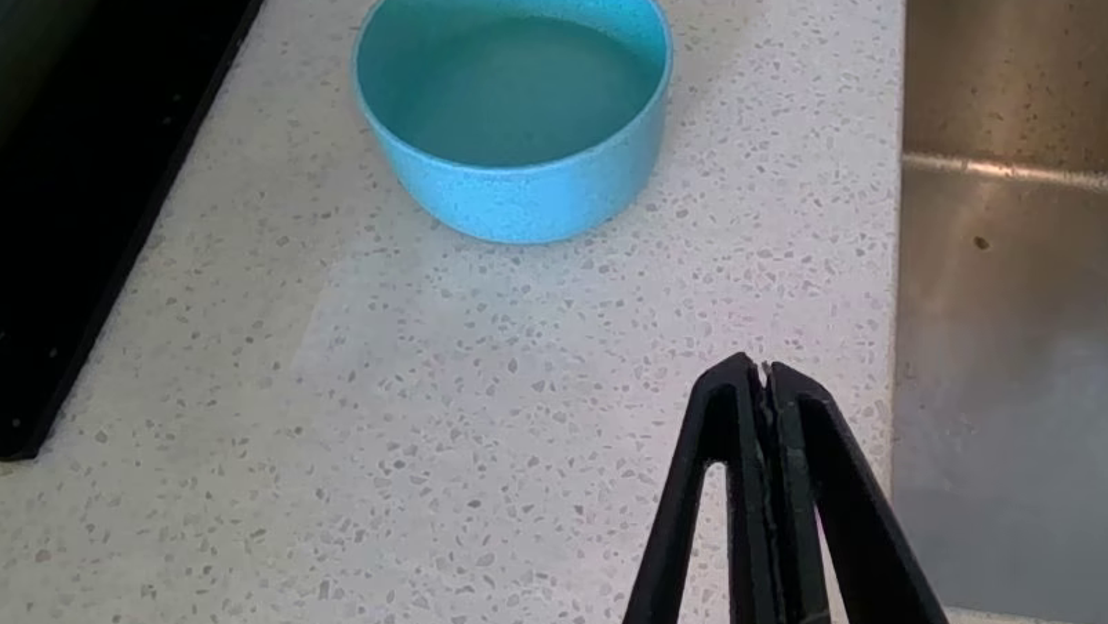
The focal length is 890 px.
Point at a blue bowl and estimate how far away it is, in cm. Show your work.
Position in the image: (511, 46)
Opposite edges: (356, 93), (664, 93)
Size in pixels = 664 - 356 = 308 px
True size ≈ 11.8 cm
Depth = focal length × true size / size in pixels = 890 × 11.8 / 308 = 34.1 cm
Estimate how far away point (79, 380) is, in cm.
31.6
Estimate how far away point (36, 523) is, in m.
0.29
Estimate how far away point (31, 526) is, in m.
0.29
